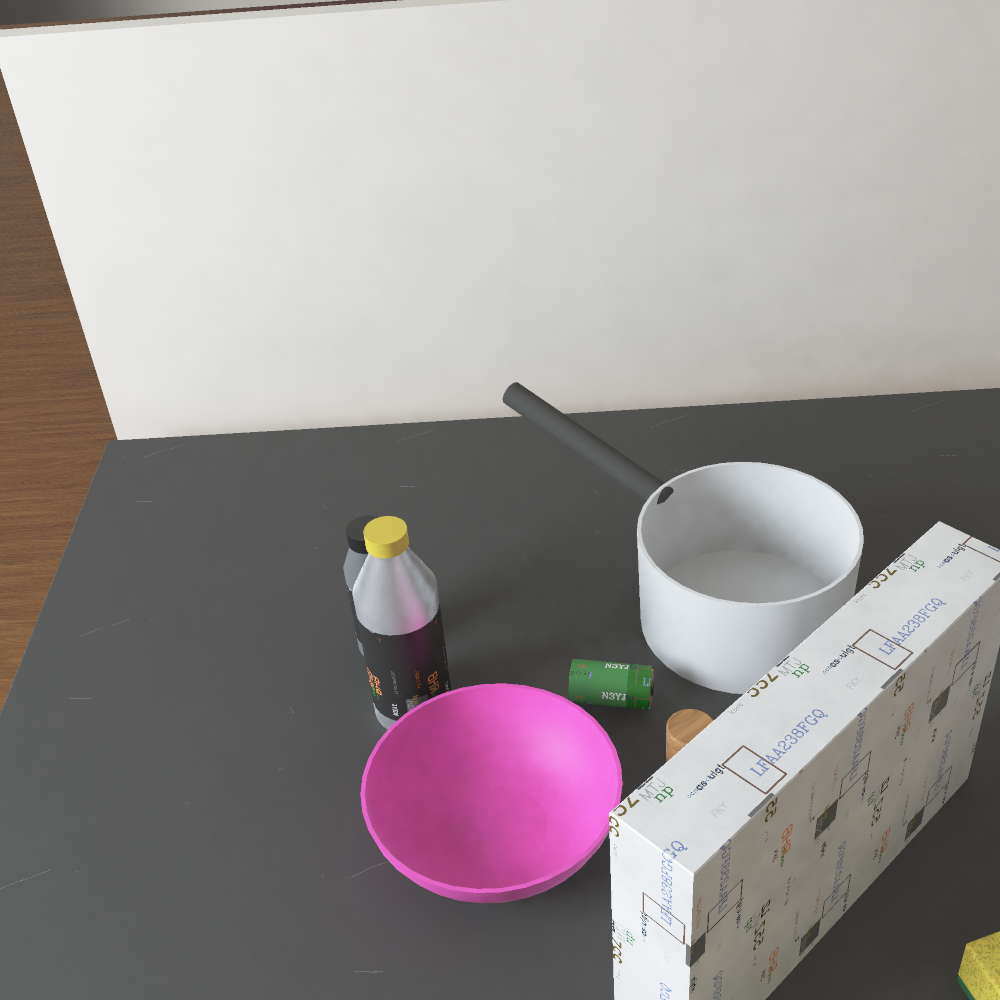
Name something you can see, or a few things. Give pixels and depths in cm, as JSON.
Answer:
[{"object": "bowl", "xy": [491, 792], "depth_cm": 92.7}, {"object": "battery", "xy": [611, 684], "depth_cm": 96.7}]

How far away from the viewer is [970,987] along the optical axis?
2.554ft

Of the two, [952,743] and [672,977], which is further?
[952,743]

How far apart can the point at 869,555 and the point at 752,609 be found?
218 millimetres

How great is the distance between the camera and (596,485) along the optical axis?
1.20 m

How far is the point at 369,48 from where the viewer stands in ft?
3.66

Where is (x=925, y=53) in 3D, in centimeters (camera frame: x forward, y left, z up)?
(112.0, -36.7, 38.5)

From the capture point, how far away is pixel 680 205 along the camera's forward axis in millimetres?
1209

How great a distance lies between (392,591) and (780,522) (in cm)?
35.9

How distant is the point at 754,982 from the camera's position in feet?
2.51

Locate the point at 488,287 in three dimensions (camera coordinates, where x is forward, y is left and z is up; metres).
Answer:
(1.262, 0.011, 0.207)

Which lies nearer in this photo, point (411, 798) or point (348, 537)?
point (411, 798)

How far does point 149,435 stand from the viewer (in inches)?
54.04

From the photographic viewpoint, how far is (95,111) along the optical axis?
1151 mm

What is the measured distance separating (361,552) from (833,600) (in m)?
0.35

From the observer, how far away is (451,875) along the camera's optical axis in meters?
0.87

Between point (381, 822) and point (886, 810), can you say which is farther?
point (381, 822)

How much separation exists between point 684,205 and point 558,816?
59.5cm
